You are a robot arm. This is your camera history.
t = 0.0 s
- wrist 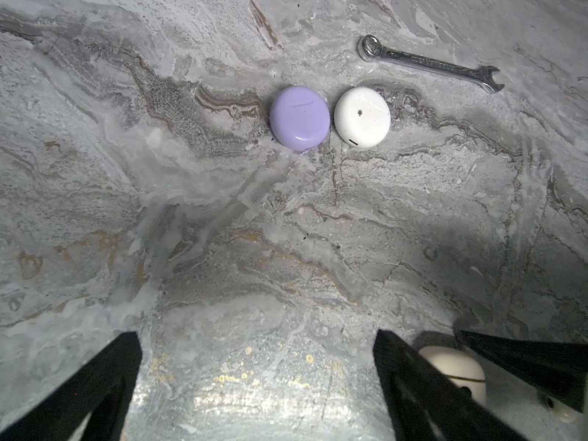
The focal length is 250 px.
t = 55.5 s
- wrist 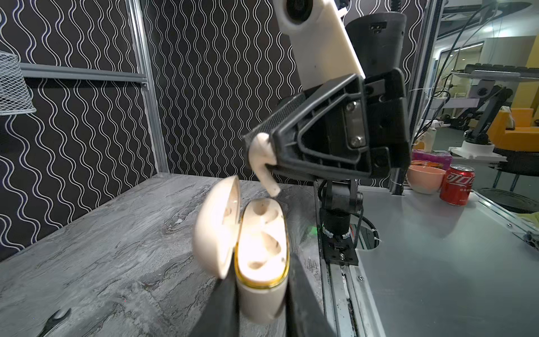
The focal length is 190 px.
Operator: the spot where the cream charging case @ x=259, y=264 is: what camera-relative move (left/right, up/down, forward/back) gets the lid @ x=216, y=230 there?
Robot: right by 1.6 cm; down by 1.4 cm; forward by 0.4 cm
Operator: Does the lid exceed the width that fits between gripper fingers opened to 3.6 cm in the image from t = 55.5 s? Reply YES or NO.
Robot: NO
